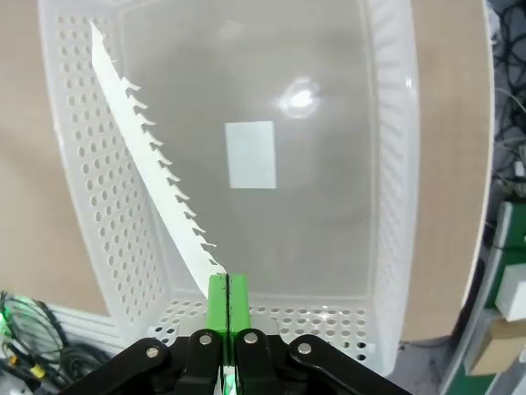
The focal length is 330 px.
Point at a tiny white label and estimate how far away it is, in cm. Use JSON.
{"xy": [249, 138], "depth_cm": 23.5}
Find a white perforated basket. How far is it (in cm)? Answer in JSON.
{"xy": [215, 51], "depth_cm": 21.8}
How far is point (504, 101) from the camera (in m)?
0.84
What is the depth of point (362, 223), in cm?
23.7
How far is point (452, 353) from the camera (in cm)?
123.8
